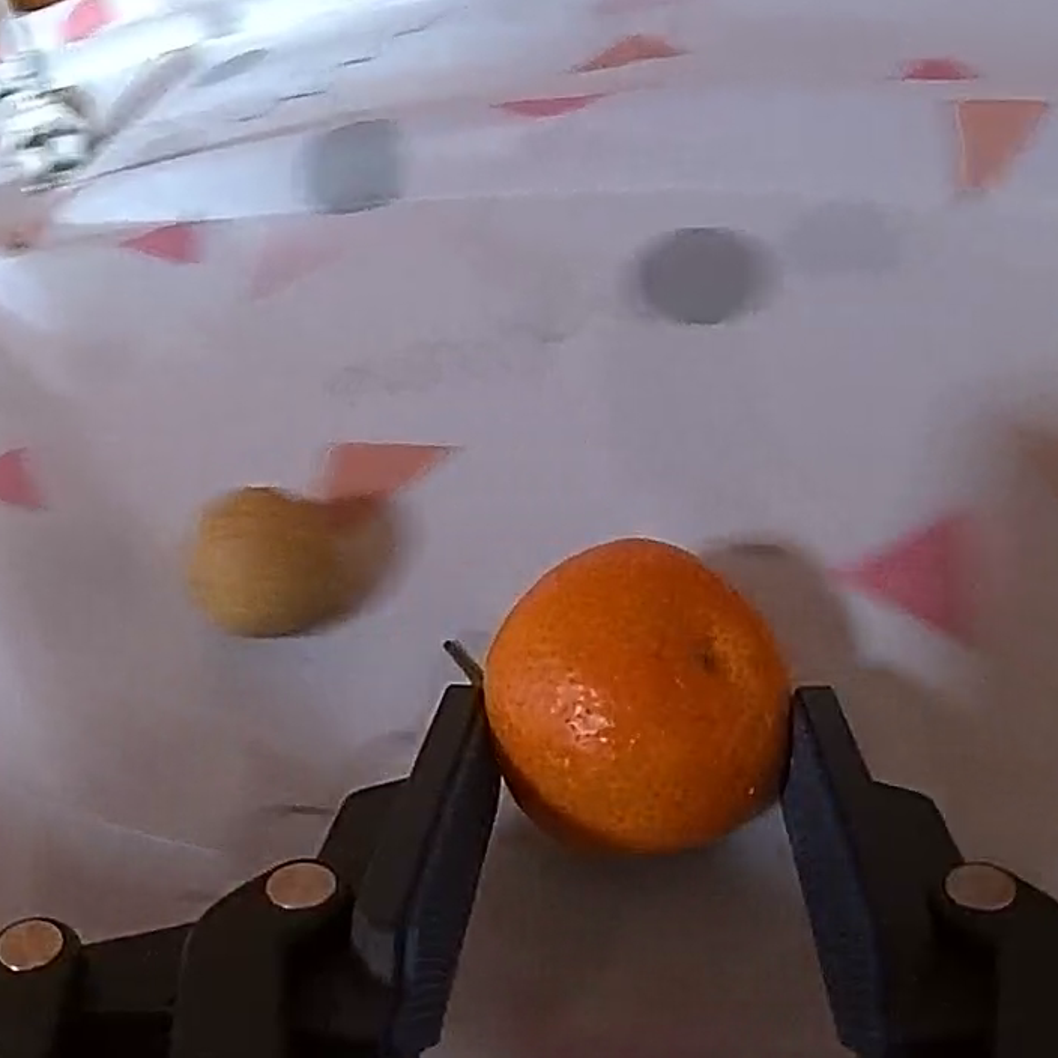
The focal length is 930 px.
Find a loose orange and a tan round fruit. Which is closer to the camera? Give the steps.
Loose orange: pixel (643, 693), depth ≈ 9.9 cm
Tan round fruit: pixel (275, 565), depth ≈ 13.7 cm
Depths: 9.9 < 13.7
Closer: loose orange
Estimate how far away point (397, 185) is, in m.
0.223
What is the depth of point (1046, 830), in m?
0.112
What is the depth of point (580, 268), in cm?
20.1
